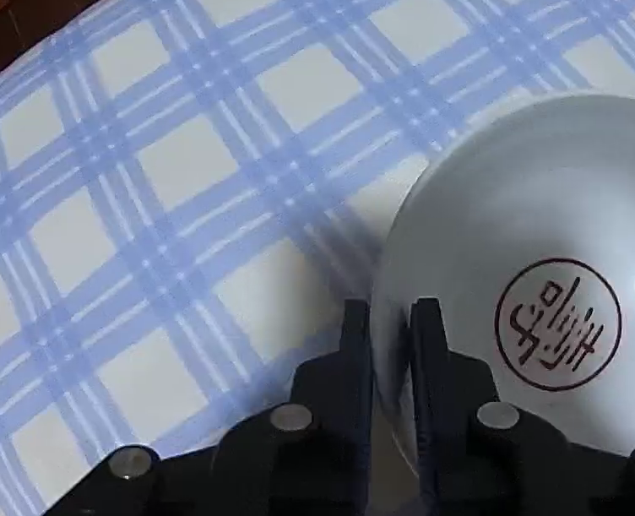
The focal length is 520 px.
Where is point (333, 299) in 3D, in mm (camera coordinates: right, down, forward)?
(5, 12, 156)

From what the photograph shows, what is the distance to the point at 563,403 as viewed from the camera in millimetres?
138

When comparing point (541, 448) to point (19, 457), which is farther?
point (19, 457)

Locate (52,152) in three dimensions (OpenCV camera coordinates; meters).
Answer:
(-0.103, -0.037, 0.180)

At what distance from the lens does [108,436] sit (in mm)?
154

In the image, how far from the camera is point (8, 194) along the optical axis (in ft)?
0.583

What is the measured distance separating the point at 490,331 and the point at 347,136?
0.078 meters

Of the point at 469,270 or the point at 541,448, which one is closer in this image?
the point at 541,448

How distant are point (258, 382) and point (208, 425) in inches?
0.84

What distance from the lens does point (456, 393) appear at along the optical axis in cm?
8.9

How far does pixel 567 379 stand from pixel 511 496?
0.277ft

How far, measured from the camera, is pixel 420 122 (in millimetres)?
168

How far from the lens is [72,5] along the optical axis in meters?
0.808

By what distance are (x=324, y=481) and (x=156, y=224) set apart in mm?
116

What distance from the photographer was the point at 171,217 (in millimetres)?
168

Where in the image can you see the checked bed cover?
(197, 106)

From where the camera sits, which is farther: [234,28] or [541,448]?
[234,28]

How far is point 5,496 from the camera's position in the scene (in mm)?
154
